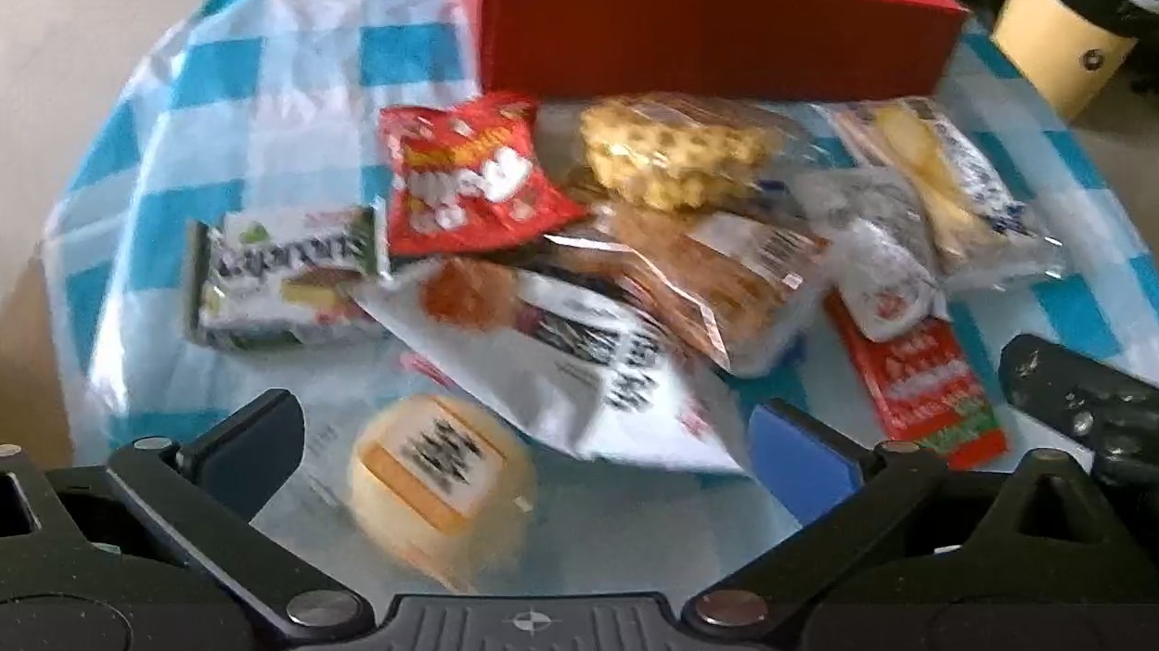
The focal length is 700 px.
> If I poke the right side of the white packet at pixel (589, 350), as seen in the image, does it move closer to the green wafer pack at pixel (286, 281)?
Yes.
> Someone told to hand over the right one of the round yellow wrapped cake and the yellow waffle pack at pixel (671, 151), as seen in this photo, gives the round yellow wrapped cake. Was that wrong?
Yes.
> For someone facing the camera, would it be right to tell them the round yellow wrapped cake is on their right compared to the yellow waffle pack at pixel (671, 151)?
Yes.
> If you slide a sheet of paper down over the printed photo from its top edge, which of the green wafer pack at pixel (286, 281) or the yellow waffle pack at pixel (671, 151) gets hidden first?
The yellow waffle pack.
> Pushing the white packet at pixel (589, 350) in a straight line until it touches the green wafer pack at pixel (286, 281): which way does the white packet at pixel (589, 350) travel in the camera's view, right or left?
Left.
